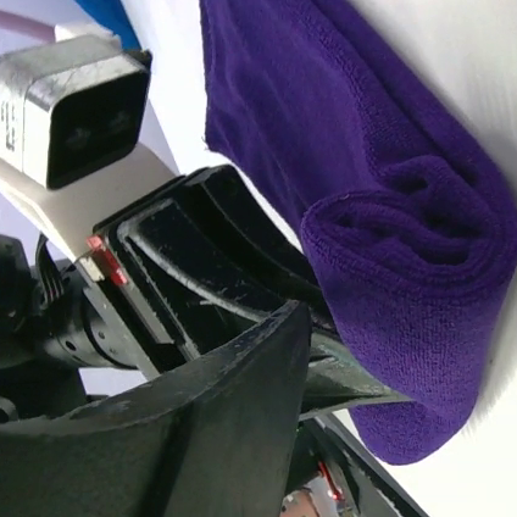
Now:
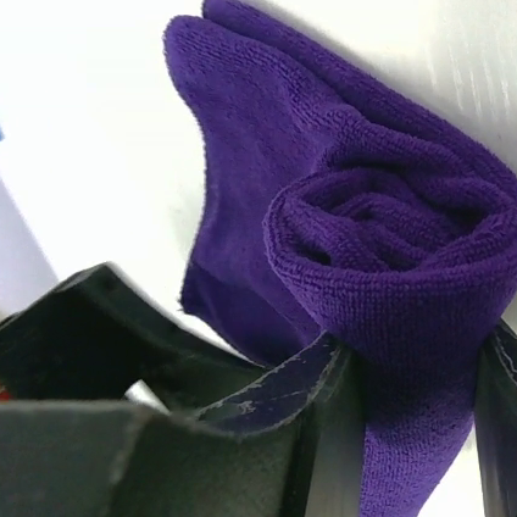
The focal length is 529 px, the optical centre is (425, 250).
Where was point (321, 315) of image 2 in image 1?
moved
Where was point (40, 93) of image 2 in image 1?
[167, 22]
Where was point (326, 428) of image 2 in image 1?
on the gripper
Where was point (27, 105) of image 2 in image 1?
[161, 36]
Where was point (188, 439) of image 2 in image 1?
on the gripper
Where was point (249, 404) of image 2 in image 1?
on the gripper
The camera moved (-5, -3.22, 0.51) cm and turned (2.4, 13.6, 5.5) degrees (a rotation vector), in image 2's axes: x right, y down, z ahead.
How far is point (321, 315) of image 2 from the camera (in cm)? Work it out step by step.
Same point in image 1: it moved, so can't triangulate
Depth by eye ≈ 11.2 cm
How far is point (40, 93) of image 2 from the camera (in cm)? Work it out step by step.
Same point in image 1: (167, 22)
Lens distortion: small
Without the rotation = (167, 22) rotated by (-2.4, -13.6, -5.5) degrees = (-30, 48)
Parallax in x = -30 - 40 = -70 px
Pixels from centre = -30 - 425 = -455 px
Depth = (focal length * move right - pixels from centre * move ahead) / parallax = (529 * (-5) - (-455) * 0.51) / (-70) = (-2645 - (-232.05)) / (-70) = -2412.95 / (-70) = 34.5 cm
